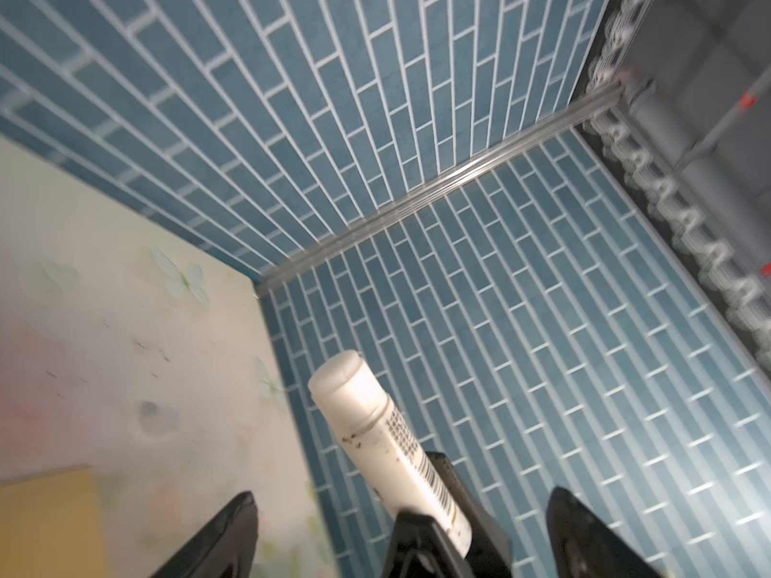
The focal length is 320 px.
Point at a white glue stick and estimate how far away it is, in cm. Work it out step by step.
Position in the image: (358, 408)
Edge pixels: (365, 478), (418, 444)
Span in pixels = √((418 − 365)² + (478 − 444)²) = 63 px
True span ≈ 2.4 cm
Depth = focal length × true span / span in pixels = 320 × 2.4 / 63 = 12.2 cm
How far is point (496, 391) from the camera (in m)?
0.660
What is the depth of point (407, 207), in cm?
78.0
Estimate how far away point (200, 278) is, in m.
0.567
